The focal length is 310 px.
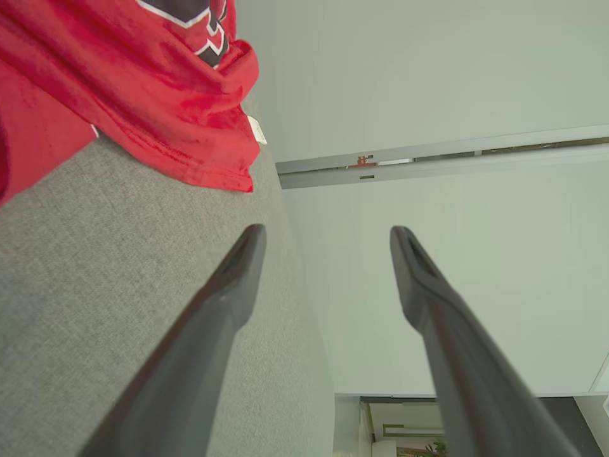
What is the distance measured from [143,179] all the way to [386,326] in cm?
98.4

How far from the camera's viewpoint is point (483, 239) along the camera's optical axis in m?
0.781

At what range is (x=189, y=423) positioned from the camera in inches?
2.33

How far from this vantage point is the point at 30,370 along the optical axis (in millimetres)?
128

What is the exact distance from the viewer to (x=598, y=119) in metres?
0.579

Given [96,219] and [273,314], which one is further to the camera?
[273,314]

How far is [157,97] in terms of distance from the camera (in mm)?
180

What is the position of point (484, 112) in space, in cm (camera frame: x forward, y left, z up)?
(61.9, -37.9, 24.5)

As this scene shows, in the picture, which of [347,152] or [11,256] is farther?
[347,152]

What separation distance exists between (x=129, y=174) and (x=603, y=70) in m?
0.803

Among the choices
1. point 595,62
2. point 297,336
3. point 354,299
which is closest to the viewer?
point 297,336

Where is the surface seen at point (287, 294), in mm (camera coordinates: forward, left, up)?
(406, 22, -85)

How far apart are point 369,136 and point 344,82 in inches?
5.16

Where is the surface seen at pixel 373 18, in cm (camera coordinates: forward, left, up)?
(56.7, -13.3, 40.2)

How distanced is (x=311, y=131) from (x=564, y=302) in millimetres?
861

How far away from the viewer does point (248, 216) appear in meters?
0.311

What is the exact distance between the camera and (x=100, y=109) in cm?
14.4

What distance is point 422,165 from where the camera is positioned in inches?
28.00

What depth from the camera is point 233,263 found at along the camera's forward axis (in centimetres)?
8.9

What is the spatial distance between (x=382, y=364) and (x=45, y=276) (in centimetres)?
117.9

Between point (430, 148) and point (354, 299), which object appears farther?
point (354, 299)

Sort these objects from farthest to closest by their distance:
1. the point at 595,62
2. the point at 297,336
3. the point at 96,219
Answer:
the point at 595,62 → the point at 297,336 → the point at 96,219

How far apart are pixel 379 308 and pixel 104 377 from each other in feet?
2.993
